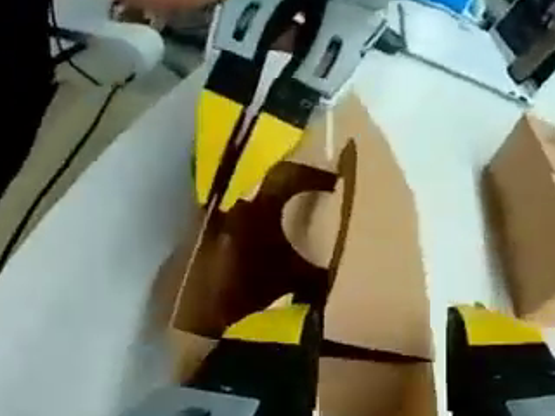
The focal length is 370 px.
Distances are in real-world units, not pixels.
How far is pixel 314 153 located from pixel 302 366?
118mm

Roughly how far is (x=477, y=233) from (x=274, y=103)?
0.759 feet

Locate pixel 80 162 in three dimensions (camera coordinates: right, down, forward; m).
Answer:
(-0.222, -0.037, 0.363)

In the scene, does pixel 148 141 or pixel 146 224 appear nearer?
pixel 146 224

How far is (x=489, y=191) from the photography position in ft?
1.086

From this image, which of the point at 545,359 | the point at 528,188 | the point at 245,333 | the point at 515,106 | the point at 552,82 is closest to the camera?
the point at 545,359

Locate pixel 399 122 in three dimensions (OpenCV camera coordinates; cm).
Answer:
(13.4, -9.4, 37.9)

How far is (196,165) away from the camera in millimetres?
155

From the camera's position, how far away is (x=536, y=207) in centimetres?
24.3

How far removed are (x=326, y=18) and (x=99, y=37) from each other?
1.530 ft

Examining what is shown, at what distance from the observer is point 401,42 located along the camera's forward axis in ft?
1.643

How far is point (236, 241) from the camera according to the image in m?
0.170

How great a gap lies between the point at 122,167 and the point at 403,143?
267 mm

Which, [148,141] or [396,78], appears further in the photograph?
[396,78]

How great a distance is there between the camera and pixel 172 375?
0.179 meters

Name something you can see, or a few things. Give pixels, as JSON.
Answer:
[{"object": "box", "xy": [247, 262]}]

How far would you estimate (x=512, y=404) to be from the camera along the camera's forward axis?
0.179 feet

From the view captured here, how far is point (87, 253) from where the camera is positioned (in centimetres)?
21.0
